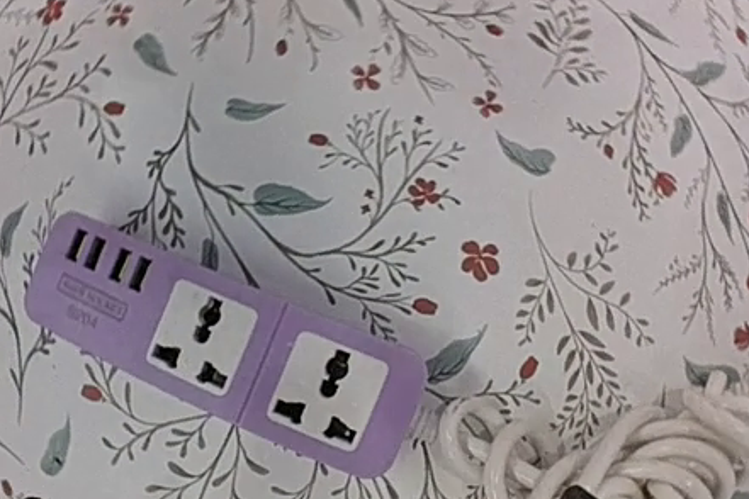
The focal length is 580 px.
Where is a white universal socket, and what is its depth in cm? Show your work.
Position in the image: (354, 401)
Opposite edges: (282, 373), (375, 410)
Size in the image = sqrt((375 - 282)^2 + (410 - 373)^2) = 100 px
Actual size ≈ 3.5 cm
Depth = focal length * actual size / size in the image = 580 * 3.5 / 100 = 20.3 cm
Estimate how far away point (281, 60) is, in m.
0.256
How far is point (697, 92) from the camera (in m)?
0.223
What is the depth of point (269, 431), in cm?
19.5
